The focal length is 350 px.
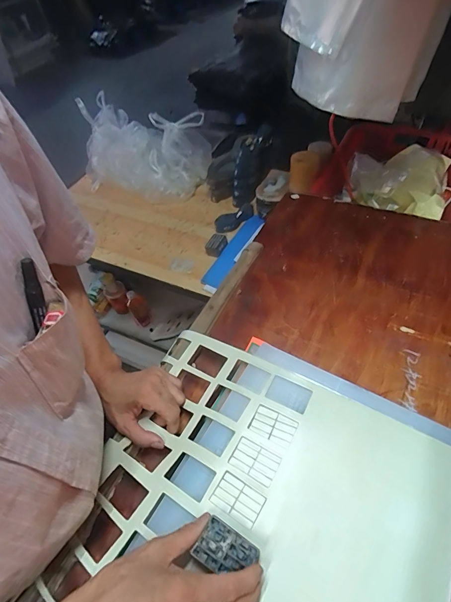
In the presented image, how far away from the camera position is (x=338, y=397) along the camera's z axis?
18.19 inches

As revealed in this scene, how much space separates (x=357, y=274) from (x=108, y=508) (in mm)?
536

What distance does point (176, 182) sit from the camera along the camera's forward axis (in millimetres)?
1217

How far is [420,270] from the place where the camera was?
0.632 meters

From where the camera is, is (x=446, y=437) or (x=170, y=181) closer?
(x=446, y=437)

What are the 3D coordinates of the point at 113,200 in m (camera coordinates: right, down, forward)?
(-0.399, -0.358, 1.246)

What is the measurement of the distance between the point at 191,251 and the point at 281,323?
21.27 inches

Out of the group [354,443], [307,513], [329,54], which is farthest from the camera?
[329,54]

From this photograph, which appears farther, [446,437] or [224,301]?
[224,301]

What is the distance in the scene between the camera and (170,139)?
116.2cm

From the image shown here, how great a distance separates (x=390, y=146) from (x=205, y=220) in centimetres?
59.7

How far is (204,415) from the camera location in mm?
468

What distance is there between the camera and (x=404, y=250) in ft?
2.216

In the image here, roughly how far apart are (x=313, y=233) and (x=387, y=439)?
1.441 feet

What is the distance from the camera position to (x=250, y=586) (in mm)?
312

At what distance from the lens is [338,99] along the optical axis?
57.6 centimetres

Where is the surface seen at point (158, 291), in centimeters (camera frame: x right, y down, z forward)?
(-30.1, -4.4, 157.7)

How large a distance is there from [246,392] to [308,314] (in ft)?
0.666

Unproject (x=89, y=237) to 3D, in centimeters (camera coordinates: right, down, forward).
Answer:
(-17.3, -8.0, 44.4)

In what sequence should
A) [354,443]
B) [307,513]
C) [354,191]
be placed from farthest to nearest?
1. [354,191]
2. [354,443]
3. [307,513]

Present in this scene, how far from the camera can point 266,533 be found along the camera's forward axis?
0.378 meters

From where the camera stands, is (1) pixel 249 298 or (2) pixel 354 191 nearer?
(1) pixel 249 298

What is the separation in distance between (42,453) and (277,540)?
0.258 m
